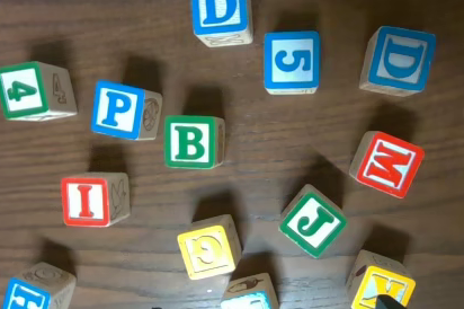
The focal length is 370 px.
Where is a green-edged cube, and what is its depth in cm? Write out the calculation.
Position in the image: (193, 132)
Edges: (194, 116), (194, 168)
Size in the image = 168 - 116 = 52 px
True size ≈ 3.0 cm
Distance from the camera = focal length · true size / size in the image = 370 · 3.0 / 52 = 21.3 cm
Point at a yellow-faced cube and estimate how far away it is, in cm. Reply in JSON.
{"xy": [381, 277], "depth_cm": 21.6}
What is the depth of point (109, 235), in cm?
26.0
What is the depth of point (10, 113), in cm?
22.0
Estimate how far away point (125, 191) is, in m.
0.247
